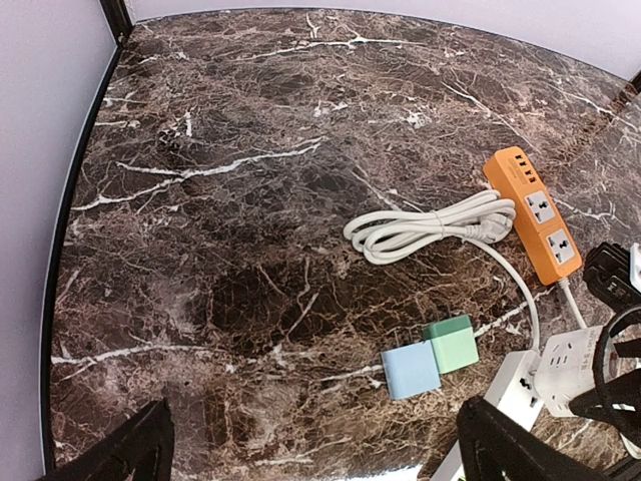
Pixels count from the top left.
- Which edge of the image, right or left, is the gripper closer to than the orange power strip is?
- Left.
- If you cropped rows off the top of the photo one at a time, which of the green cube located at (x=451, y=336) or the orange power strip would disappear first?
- The orange power strip.
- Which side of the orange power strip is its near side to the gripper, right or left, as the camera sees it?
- Left.
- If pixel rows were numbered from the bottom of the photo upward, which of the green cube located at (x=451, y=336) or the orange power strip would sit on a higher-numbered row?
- The orange power strip.
